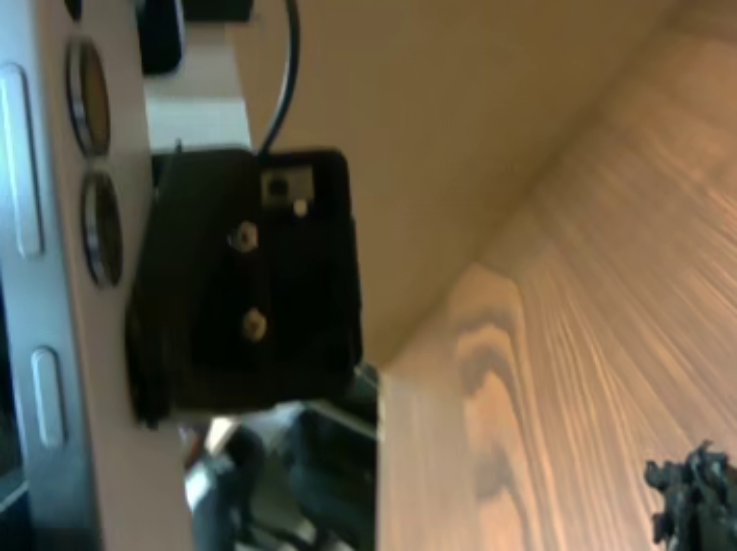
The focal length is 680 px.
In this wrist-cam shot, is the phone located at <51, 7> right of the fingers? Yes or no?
No
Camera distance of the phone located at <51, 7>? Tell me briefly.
It's roughly 7.4 centimetres from the lens.
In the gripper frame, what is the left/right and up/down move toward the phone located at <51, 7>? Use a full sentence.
The gripper should go 3.7 centimetres to the left and 6.3 centimetres up.
